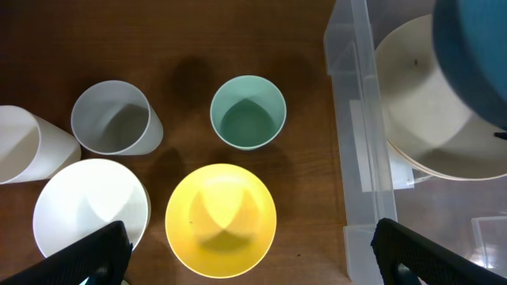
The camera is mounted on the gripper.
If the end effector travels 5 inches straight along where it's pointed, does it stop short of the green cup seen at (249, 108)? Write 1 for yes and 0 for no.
1
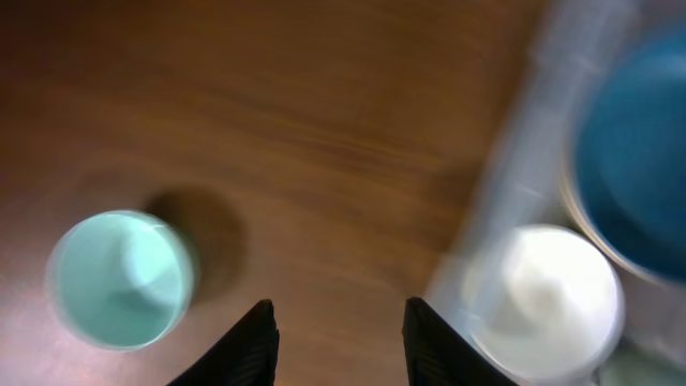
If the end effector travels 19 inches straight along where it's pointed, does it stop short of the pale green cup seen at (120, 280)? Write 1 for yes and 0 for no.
0
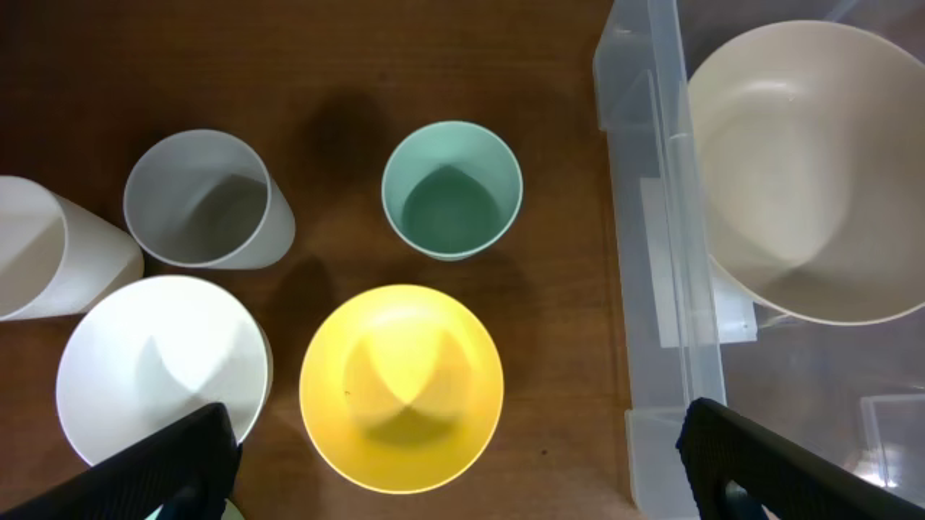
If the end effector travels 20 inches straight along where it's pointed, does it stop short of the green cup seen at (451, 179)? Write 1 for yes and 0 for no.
0
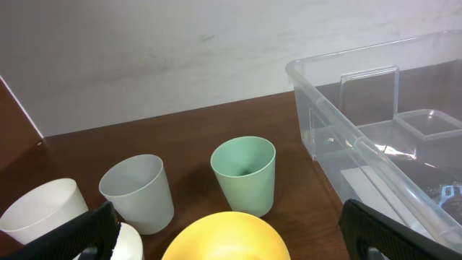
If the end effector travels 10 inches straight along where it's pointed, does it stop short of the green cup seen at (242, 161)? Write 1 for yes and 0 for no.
0
